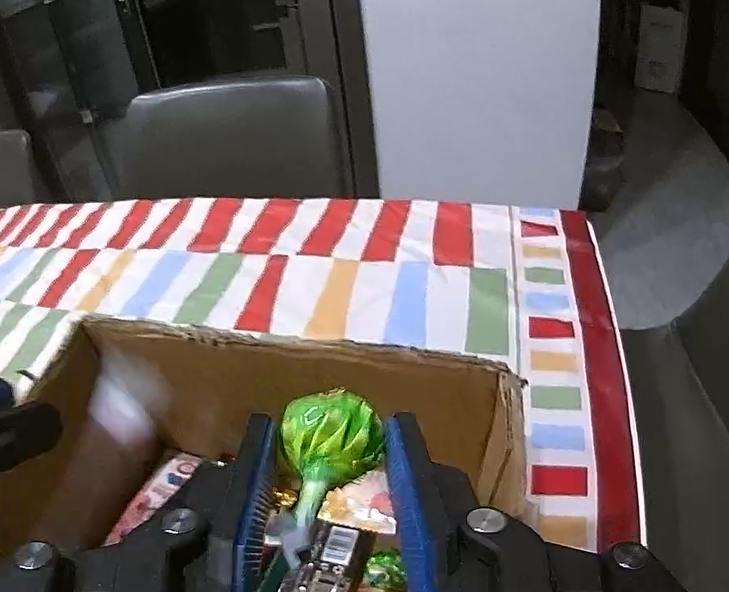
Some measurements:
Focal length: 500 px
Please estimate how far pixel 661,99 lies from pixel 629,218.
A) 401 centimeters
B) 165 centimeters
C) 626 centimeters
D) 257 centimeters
B)
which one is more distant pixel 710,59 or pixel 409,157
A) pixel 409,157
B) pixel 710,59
B)
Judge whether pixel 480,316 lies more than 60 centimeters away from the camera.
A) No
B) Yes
A)
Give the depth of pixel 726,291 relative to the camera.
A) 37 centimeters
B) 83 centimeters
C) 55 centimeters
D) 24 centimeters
C)
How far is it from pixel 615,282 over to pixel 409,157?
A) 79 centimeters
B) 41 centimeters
A)
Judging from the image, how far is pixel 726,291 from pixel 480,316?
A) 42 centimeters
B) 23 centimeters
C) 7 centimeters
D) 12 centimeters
A)
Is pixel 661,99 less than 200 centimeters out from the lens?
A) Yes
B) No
B)
